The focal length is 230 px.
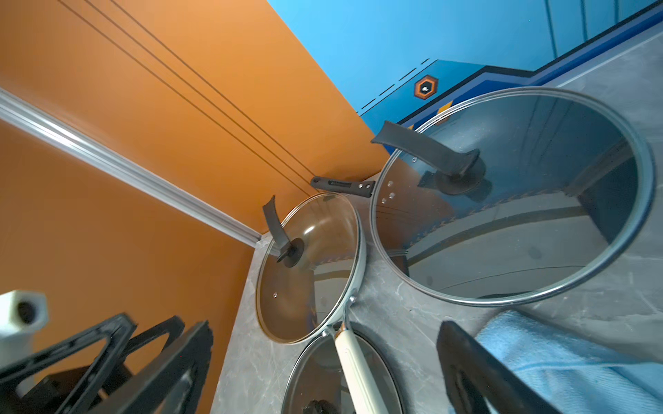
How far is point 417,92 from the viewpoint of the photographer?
1.536 feet

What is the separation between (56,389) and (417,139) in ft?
1.400

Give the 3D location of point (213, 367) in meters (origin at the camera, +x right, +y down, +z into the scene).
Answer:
(-0.325, 0.456, 0.685)

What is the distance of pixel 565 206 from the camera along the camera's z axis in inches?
11.45

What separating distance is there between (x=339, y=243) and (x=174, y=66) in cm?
48.9

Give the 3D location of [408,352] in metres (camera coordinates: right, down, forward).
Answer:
(0.129, 0.214, 0.354)

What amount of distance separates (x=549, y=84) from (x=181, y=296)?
0.983m

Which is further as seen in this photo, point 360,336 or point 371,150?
point 371,150

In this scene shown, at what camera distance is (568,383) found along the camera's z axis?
228mm

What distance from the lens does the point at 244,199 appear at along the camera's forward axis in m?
0.778

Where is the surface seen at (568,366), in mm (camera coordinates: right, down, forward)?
(243, 152, 231)

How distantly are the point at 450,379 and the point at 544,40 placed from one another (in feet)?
1.770

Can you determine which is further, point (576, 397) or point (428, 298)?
point (428, 298)

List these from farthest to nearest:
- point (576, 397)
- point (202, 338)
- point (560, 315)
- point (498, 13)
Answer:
1. point (498, 13)
2. point (560, 315)
3. point (576, 397)
4. point (202, 338)

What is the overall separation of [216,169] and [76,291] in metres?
0.412

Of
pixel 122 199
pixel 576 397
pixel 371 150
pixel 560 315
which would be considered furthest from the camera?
pixel 122 199

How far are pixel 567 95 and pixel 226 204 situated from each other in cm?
83.8

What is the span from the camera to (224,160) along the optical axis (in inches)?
25.68

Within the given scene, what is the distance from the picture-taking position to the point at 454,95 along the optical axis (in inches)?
18.32

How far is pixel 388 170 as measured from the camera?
0.454 metres

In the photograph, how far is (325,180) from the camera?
0.538 metres

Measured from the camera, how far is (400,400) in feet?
1.050

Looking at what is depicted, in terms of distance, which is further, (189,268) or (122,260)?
(189,268)
